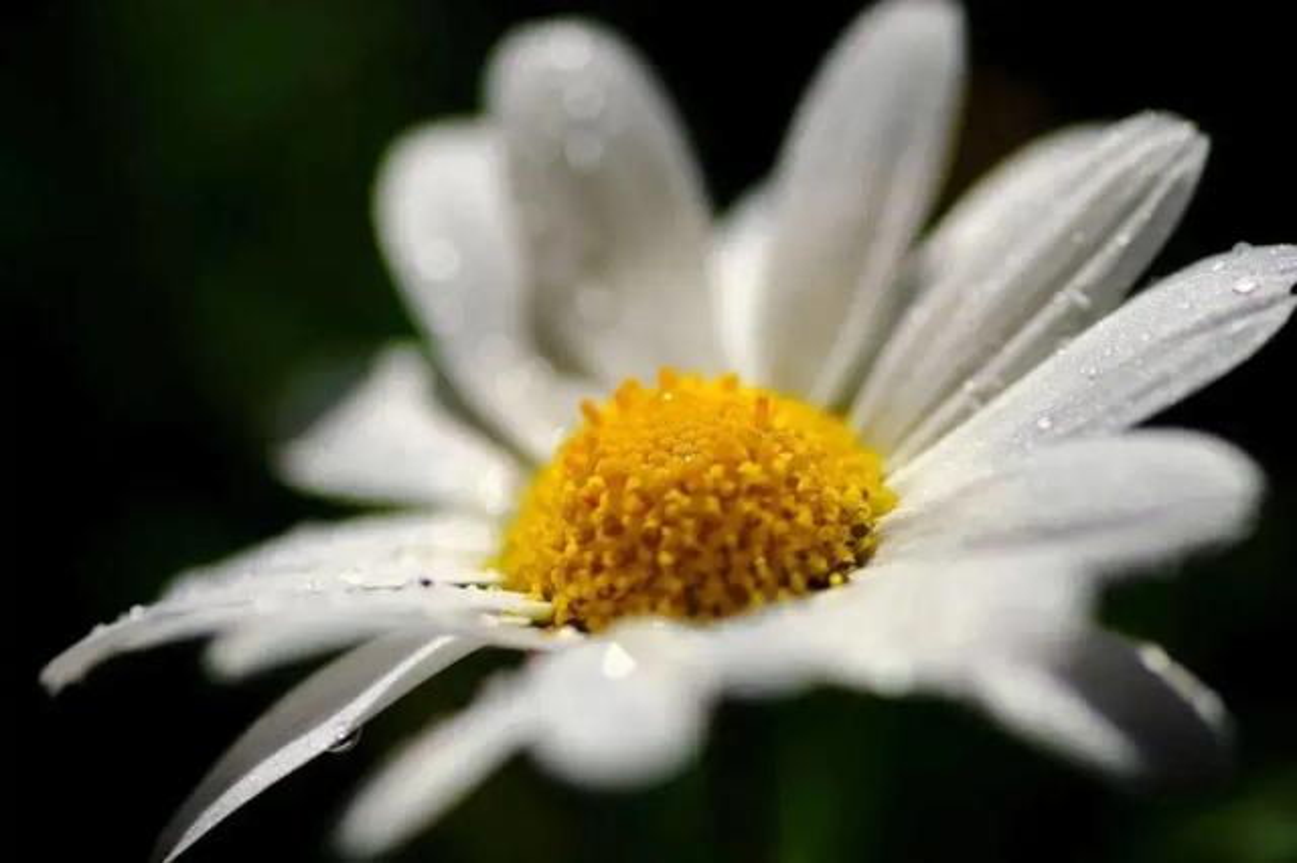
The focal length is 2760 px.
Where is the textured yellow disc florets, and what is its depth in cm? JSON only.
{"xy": [694, 503], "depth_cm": 10.0}
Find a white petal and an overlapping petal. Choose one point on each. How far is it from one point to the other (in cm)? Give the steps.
White petal: pixel (992, 661), depth ≈ 8.1 cm
Overlapping petal: pixel (602, 205), depth ≈ 12.3 cm
Gap across the image ≈ 2.1 cm
Depth gap = 12.3 − 8.1 = 4.2 cm
Total distance = √(gap across the image² + depth gap²) = √(2.1² + 4.2²) = 4.7 cm
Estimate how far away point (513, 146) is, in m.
0.123
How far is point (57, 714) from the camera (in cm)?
12.7
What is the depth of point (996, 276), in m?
0.107
